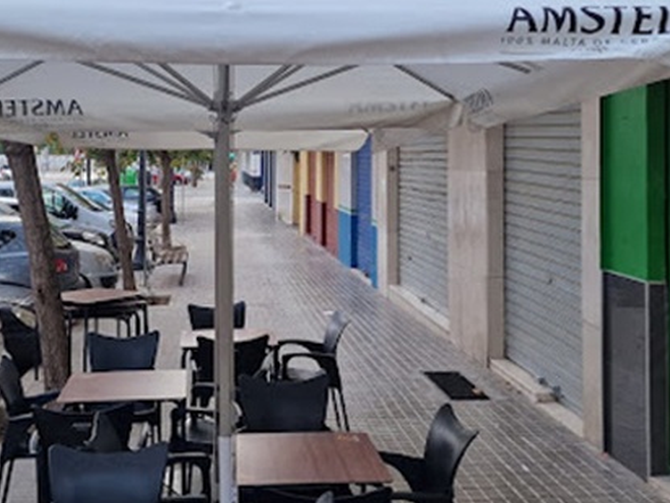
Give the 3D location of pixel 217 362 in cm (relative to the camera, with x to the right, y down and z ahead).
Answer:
(-53, 50, 412)

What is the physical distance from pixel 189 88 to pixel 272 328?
9.08m

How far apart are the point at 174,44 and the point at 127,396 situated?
347 cm

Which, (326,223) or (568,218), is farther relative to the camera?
(326,223)

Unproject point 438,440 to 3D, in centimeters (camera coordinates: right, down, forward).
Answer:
(49, 91, 450)

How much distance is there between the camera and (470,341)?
10.9 meters

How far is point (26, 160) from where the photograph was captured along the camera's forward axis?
7.64m

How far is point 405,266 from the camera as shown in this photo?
15.7 metres

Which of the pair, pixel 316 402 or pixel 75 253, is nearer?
pixel 316 402

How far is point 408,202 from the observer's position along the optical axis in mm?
15407

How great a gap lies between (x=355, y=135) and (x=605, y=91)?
3565 millimetres

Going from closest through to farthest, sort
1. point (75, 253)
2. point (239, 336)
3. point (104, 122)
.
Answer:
point (104, 122) → point (239, 336) → point (75, 253)

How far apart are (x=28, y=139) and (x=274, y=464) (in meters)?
2.38

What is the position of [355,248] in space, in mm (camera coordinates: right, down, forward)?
(432, -79, 20320)

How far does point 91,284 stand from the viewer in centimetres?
1414

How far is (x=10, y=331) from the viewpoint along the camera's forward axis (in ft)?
26.1

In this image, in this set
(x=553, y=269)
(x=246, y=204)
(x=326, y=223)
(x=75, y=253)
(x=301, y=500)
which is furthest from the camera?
(x=246, y=204)

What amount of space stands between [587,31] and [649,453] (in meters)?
4.40

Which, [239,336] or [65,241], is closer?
[239,336]

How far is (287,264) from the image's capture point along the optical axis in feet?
69.9

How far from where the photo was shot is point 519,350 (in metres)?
9.86

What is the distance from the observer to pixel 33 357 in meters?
8.33

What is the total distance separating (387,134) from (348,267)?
14.8m
